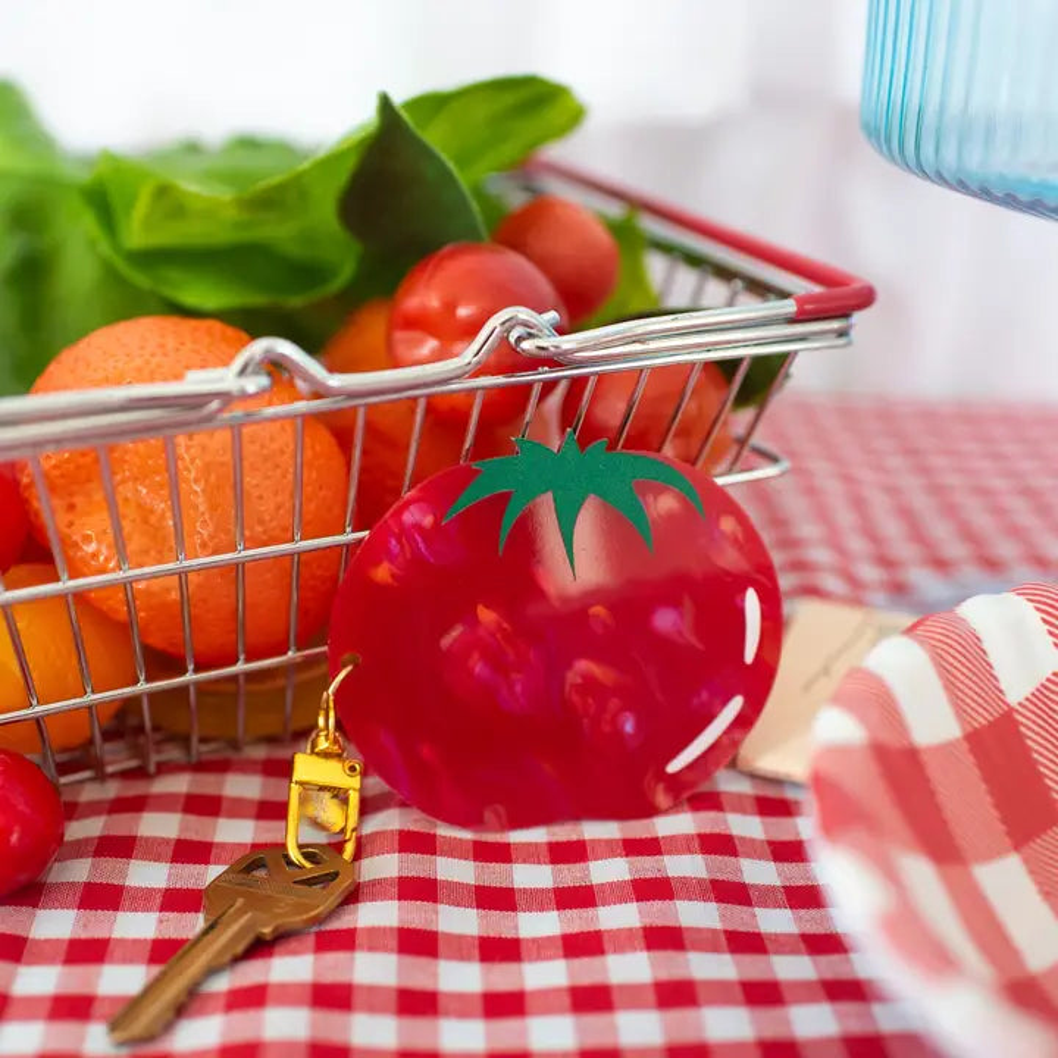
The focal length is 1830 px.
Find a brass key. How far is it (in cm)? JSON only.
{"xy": [237, 925], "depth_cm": 29.5}
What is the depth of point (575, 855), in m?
0.32
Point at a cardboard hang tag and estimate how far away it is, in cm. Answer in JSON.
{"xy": [810, 681], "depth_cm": 37.4}
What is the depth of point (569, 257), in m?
0.38
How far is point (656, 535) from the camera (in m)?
0.31
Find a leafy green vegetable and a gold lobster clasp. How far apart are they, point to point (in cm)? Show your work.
Leafy green vegetable: at (296, 200), depth ≈ 35.3 cm
Gold lobster clasp: at (325, 782), depth ≈ 31.1 cm
Gap across the image ≈ 10.7 cm
Depth gap = 35.3 - 31.1 = 4.2 cm
Straight-line distance = √(gap across the image² + depth gap²) = √(10.7² + 4.2²) = 11.5 cm
